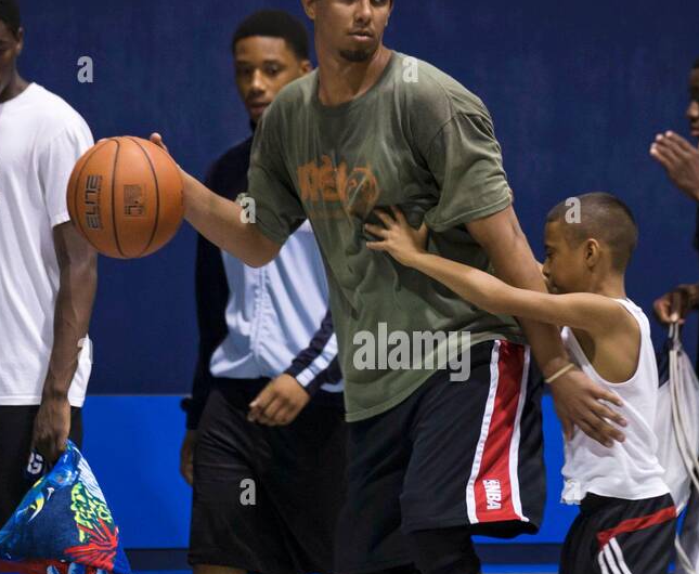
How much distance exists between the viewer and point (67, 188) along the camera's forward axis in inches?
397

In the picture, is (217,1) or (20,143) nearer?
(20,143)

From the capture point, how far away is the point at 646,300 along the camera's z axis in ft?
51.9

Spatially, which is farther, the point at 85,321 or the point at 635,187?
the point at 635,187

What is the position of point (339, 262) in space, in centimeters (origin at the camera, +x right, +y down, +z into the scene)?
(-2, -5, 933)

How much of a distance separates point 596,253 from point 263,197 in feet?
2.67

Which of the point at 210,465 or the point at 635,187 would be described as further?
the point at 635,187

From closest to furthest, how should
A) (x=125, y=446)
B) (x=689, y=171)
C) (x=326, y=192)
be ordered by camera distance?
(x=326, y=192), (x=689, y=171), (x=125, y=446)

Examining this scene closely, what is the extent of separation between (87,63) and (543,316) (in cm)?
616

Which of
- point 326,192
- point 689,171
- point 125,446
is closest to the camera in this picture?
point 326,192

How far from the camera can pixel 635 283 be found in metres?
15.8

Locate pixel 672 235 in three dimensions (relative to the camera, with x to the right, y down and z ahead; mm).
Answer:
(1208, -193, 15886)

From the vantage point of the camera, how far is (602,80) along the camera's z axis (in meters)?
15.8

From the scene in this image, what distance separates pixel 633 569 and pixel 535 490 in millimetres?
273

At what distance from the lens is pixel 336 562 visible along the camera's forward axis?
364 inches

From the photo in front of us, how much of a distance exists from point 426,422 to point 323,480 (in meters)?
3.18

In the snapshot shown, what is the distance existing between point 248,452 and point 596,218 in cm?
293

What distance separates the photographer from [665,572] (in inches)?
365

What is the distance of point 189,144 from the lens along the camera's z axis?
15108 mm

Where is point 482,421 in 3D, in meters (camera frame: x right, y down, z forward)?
(0.28, 0.29, 9.04)

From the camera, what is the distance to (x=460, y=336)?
912 cm

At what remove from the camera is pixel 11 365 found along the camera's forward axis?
10.6 meters

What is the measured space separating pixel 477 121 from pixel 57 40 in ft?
19.1
